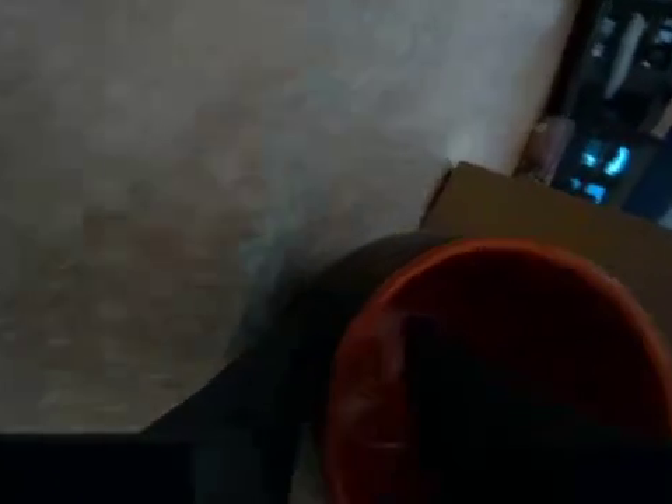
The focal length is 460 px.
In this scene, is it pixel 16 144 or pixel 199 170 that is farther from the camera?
pixel 199 170

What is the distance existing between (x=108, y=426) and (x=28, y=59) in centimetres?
8.8

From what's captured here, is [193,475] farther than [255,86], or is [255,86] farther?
[255,86]

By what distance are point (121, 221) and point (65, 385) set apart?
39 millimetres

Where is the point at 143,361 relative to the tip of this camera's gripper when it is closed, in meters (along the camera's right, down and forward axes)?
(-0.056, 0.011, 0.010)

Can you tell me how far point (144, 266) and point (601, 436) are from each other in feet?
0.319

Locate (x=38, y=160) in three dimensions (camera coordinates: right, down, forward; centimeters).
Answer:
(-5.3, -1.6, 7.7)

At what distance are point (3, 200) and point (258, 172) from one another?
0.075 meters

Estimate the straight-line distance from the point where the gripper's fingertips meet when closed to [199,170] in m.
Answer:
0.057

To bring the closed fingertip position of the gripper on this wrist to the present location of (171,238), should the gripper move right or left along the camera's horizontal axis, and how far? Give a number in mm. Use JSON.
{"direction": "left", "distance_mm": 46}

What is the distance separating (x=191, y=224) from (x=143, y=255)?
1.7cm

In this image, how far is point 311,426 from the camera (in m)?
0.093

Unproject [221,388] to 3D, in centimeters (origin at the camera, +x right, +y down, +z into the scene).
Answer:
(-1.7, 2.0, 6.4)

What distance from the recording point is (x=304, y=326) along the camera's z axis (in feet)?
0.303

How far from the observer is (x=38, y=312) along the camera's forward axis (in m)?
0.086

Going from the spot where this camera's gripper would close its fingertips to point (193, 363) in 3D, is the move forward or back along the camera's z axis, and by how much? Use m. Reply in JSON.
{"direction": "forward", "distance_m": 0.030}

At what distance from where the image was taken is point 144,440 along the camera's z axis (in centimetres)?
3.2

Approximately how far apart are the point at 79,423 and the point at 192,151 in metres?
0.071

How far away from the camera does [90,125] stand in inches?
3.29

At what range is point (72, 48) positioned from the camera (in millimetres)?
76

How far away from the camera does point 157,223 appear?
109 mm

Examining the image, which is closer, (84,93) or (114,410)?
(84,93)

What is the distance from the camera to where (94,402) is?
0.352ft

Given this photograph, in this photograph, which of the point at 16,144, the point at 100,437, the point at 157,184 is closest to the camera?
the point at 100,437

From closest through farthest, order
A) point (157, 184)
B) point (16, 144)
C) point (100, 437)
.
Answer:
point (100, 437) < point (16, 144) < point (157, 184)

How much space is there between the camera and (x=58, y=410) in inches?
3.86

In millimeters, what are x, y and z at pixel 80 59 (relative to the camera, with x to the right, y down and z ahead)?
(-46, -35, 78)
